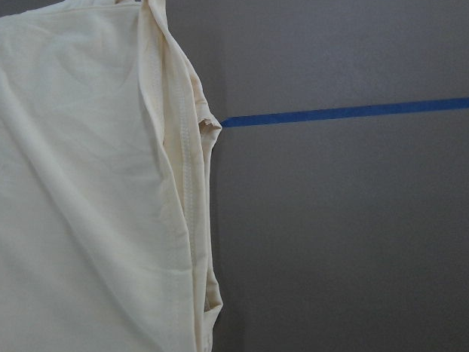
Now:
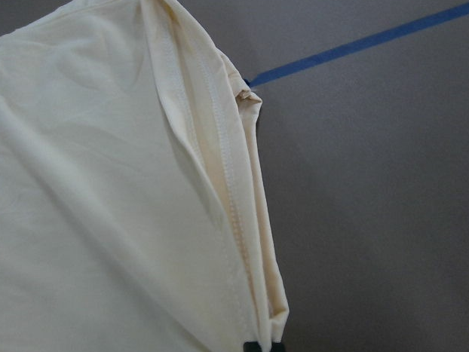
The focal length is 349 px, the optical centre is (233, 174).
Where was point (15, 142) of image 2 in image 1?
[9, 118]
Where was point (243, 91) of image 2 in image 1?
[206, 119]
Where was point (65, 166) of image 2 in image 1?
[48, 149]
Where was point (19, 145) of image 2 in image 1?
[12, 122]
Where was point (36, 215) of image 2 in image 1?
[17, 187]
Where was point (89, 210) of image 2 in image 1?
[61, 193]
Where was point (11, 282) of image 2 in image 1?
out of view
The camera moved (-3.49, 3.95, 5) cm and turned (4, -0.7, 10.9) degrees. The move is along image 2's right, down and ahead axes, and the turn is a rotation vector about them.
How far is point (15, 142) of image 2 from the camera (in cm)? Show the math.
In image 1: (9, 118)
Lens distortion: small
Without the rotation = (9, 118) rotated by (-4, 0.7, -10.9) degrees = (12, 185)
Disparity in y = 185 - 142 = 43 px
Pixels from centre = 185 - 174 = 11 px
Depth = (focal length * move down - pixels from centre * move ahead) / disparity = (349 * 3.95 - 11 * 5) / 43 = (1378.55 - 55) / 43 = 1323.55 / 43 = 30.8 cm
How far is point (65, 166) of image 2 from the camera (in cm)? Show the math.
In image 1: (48, 149)
Lens distortion: small
Without the rotation = (48, 149) rotated by (-4, 0.7, -10.9) degrees = (54, 208)
Disparity in y = 208 - 166 = 42 px
Pixels from centre = 208 - 174 = 34 px
Depth = (focal length * move down - pixels from centre * move ahead) / disparity = (349 * 3.95 - 34 * 5) / 42 = (1378.55 - 170) / 42 = 1208.55 / 42 = 28.8 cm
